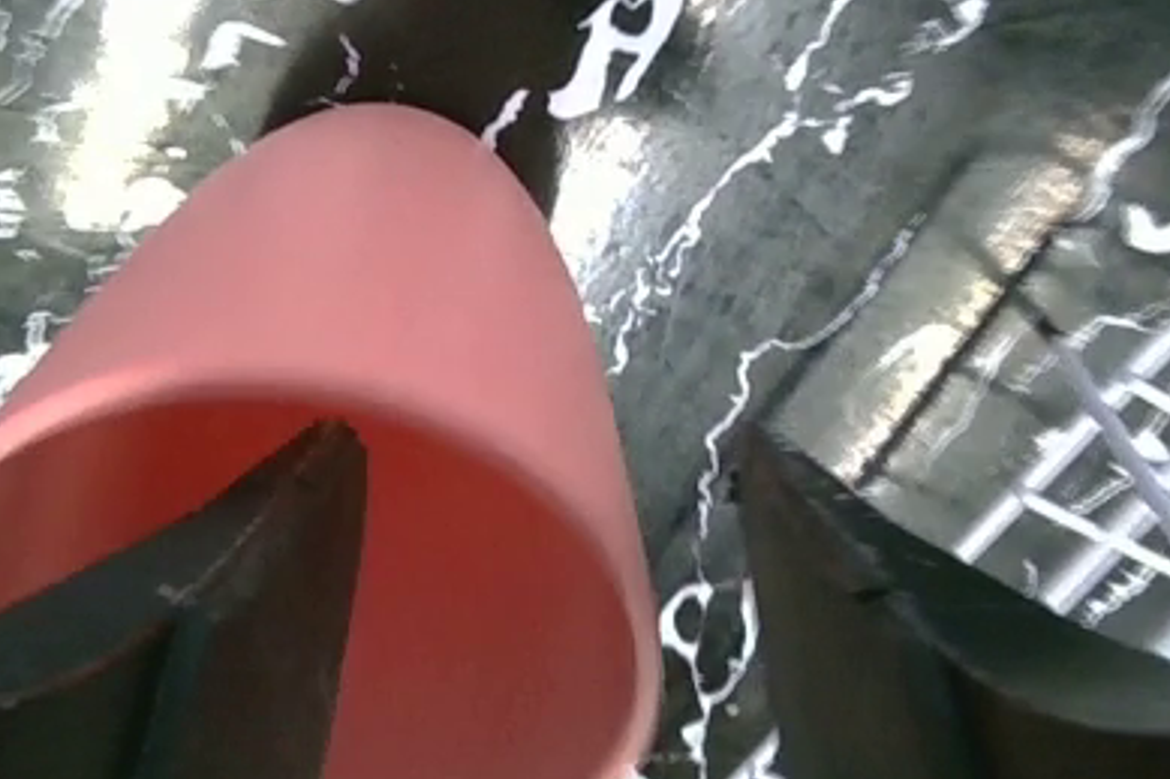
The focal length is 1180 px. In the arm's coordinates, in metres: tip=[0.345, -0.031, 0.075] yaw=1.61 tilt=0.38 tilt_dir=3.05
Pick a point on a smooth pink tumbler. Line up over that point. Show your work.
Smooth pink tumbler: pixel (362, 269)
Where the gripper would land: (540, 218)
Gap right in the image: about -0.021 m
Gap up in the image: about 0.031 m, ignoring height (the point only appears below the landing spot because of the viewpoint)
Image right, in the arm's axes = (cos(yaw), sin(yaw)) = (cos(1.61), sin(1.61)) = (-0.039, 0.999)
Image up, in the arm's axes = (-sin(yaw), cos(yaw)) = (-0.999, -0.039)
Move = gap right * image right + gap up * image up = -0.021 * (-0.039, 0.999) + 0.031 * (-0.999, -0.039) = (-0.030, -0.022) m
Goal = tip + move = (0.345, -0.031) + (-0.030, -0.022) = (0.315, -0.053) m
Length of the move = sqrt((-0.030)^2 + (-0.022)^2) = 0.037 m
Lined up to begin with (within 0.02 m)? 0.037 >= 0.02, so no
